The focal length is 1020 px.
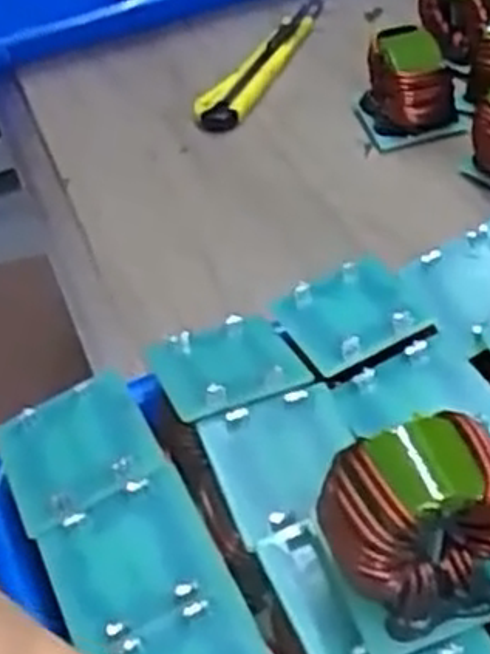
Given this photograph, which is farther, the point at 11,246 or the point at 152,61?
the point at 11,246

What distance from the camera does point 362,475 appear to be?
25.7 cm

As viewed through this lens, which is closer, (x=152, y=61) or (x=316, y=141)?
(x=316, y=141)

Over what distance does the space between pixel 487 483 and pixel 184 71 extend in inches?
15.52

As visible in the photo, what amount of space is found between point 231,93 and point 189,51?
0.069m

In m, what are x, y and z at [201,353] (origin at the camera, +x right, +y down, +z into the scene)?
(-0.015, 0.009, 0.364)

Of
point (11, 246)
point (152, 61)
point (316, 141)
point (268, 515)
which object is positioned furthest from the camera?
point (11, 246)

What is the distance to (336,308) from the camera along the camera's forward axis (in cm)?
36.7

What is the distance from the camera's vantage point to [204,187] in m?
0.514

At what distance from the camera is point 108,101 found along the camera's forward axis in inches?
22.66

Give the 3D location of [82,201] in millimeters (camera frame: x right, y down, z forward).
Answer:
(-81, -63, 508)

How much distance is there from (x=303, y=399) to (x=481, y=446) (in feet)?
0.281

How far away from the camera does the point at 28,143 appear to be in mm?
538

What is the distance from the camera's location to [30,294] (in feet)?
5.695

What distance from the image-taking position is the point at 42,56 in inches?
24.23

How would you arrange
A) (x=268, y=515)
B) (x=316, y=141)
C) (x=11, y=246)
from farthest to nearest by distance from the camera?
1. (x=11, y=246)
2. (x=316, y=141)
3. (x=268, y=515)

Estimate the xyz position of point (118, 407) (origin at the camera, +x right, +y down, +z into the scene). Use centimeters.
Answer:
(-4.1, 2.5, 34.2)

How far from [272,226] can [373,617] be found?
242 mm

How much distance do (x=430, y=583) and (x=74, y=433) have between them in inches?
4.99

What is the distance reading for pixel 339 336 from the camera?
355mm

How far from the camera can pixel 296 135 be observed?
1.717ft

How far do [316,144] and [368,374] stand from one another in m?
0.203
